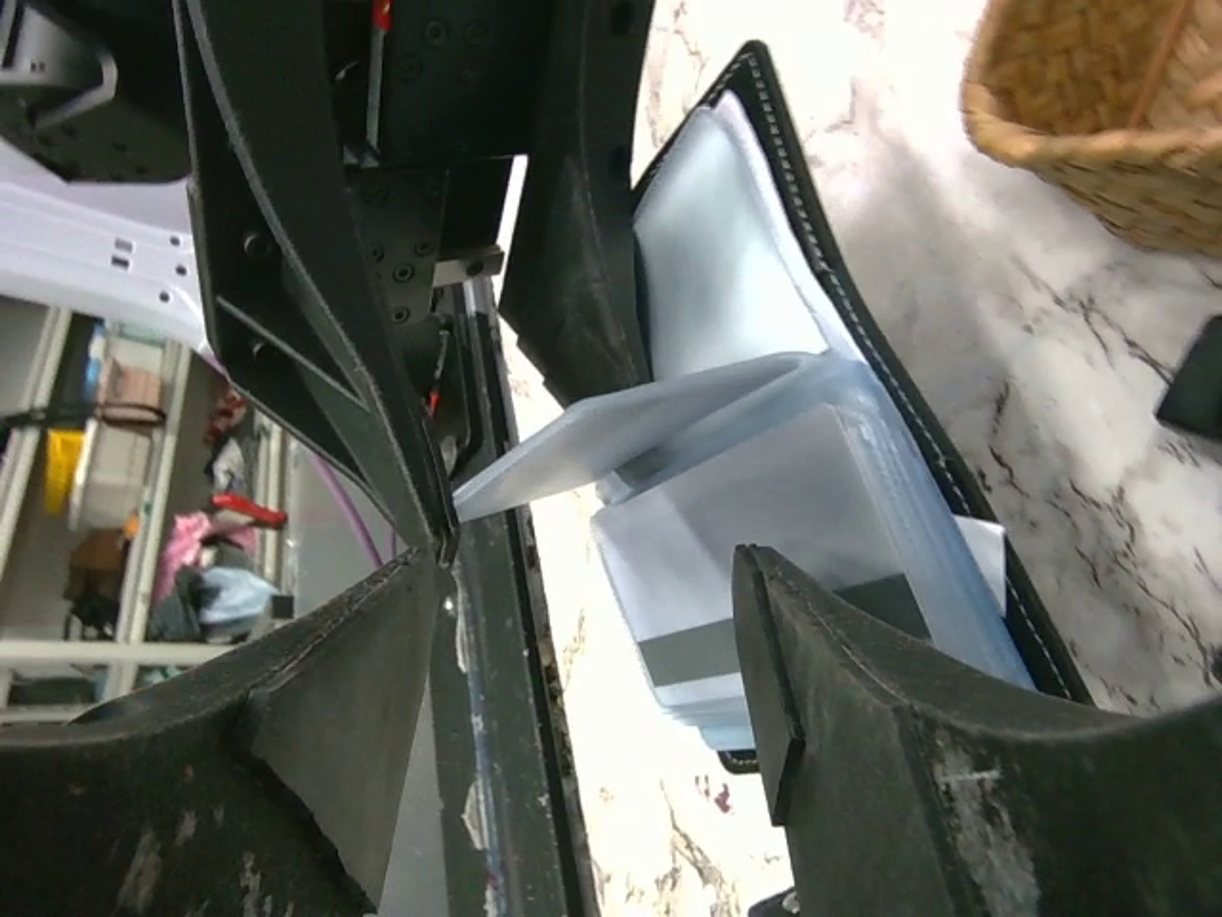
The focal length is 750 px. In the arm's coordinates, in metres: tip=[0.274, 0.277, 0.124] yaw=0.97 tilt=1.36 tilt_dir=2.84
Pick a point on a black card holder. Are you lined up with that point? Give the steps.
Black card holder: at (749, 77)
Where the gripper would land if it went straight down: (730, 580)
Offset right in the picture ≈ 0.041 m
Offset up in the picture ≈ 0.098 m
Picture right, in the arm's axes = (cos(yaw), sin(yaw)) = (cos(0.97), sin(0.97)) = (0.565, 0.825)
Picture up, in the arm's axes = (-sin(yaw), cos(yaw)) = (-0.825, 0.565)
Move = offset right × picture right + offset up × picture up = 0.041 × (0.565, 0.825) + 0.098 × (-0.825, 0.565) = (-0.058, 0.089) m
Goal = tip + move = (0.274, 0.277) + (-0.058, 0.089) = (0.216, 0.366) m
Distance to move = √((-0.058)² + 0.089²) = 0.106 m
Lined up (within 0.02 m)? 0.106 ≥ 0.02, so no
